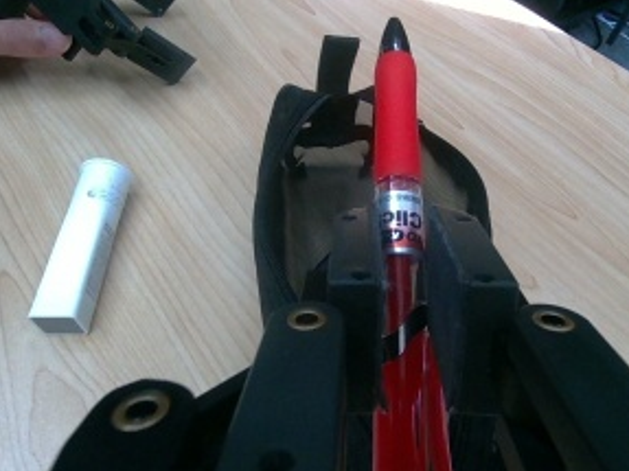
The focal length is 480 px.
far object the spot at (147, 283) vs the spot at (437, 314) = spot at (147, 283)
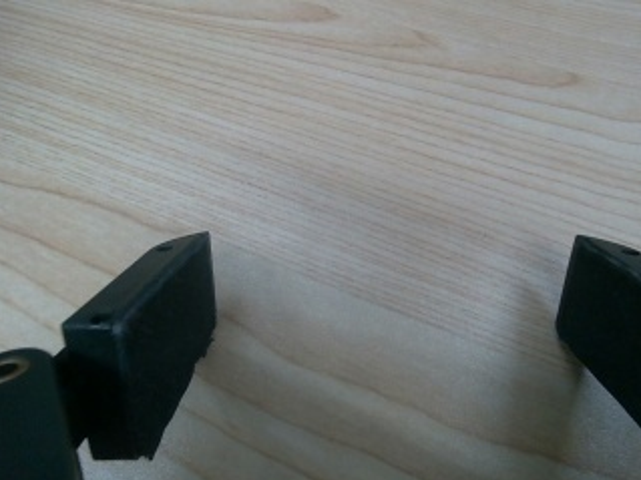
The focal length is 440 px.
far object the spot at (242, 65) vs the spot at (83, 197) = spot at (242, 65)
